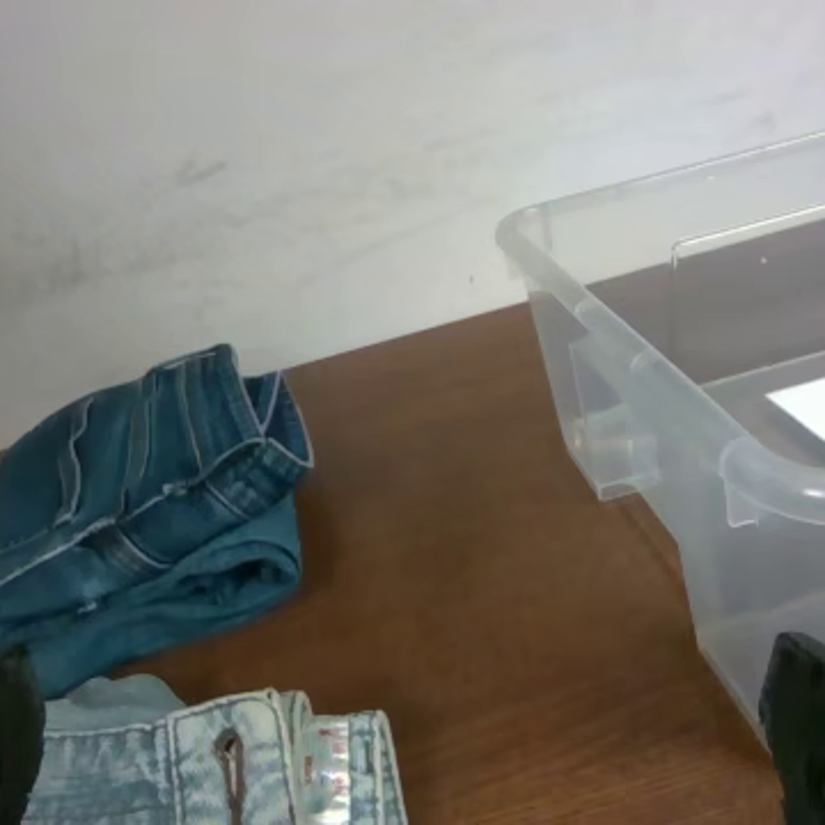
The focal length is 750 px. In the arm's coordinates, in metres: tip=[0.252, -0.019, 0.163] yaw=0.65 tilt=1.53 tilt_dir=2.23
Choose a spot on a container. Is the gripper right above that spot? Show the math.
Container: pixel (739, 276)
Spot straight below the gripper: below the image
Offset right in the image ≈ 0.170 m
Offset up in the image ≈ 0.336 m
Image right, in the arm's axes = (cos(yaw), sin(yaw)) = (cos(0.65), sin(0.65)) = (0.796, 0.605)
Image up, in the arm's axes = (-sin(yaw), cos(yaw)) = (-0.605, 0.796)
Move = offset right × image right + offset up × image up = 0.170 × (0.796, 0.605) + 0.336 × (-0.605, 0.796) = (-0.068, 0.370) m
Target = tip + move = (0.252, -0.019) + (-0.068, 0.370) = (0.184, 0.351) m
Length of the move = √((-0.068)² + 0.370²) = 0.376 m
Lined up (within 0.02 m)? 0.376 ≥ 0.02, so no
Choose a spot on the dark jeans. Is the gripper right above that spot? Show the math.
Dark jeans: pixel (122, 548)
Spot straight below the gripper: below the image
Offset right in the image ≈ -0.165 m
Offset up in the image ≈ 0.214 m
Image right, in the arm's axes = (cos(yaw), sin(yaw)) = (cos(0.65), sin(0.65)) = (0.796, 0.605)
Image up, in the arm's axes = (-sin(yaw), cos(yaw)) = (-0.605, 0.796)
Move = offset right × image right + offset up × image up = -0.165 × (0.796, 0.605) + 0.214 × (-0.605, 0.796) = (-0.261, 0.071) m
Target = tip + move = (0.252, -0.019) + (-0.261, 0.071) = (-0.009, 0.052) m
Length of the move = √((-0.261)² + 0.071²) = 0.270 m
Lined up (within 0.02 m)? 0.270 ≥ 0.02, so no
